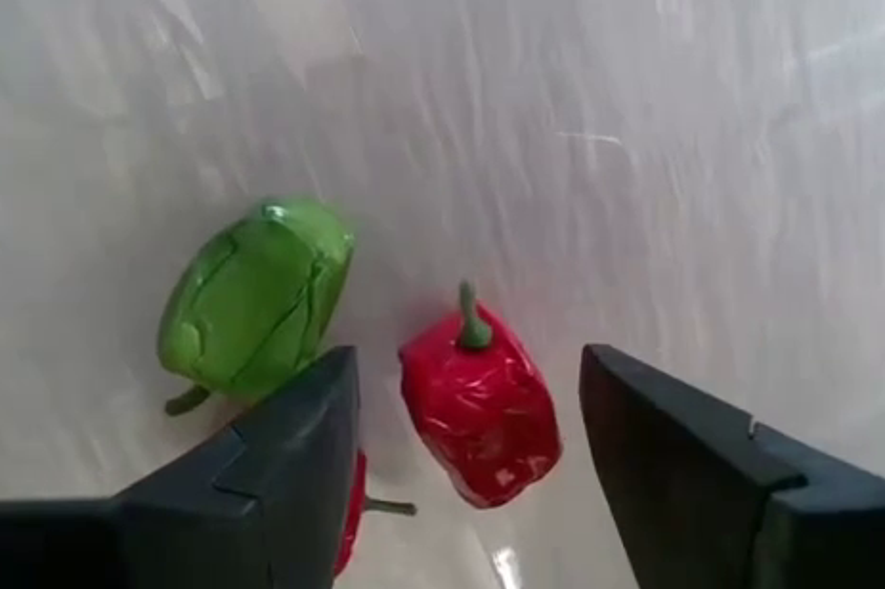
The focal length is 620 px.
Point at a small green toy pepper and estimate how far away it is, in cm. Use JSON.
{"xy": [260, 285], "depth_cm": 10.1}
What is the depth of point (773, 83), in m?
0.122
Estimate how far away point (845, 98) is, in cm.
12.4
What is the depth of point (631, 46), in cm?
11.8
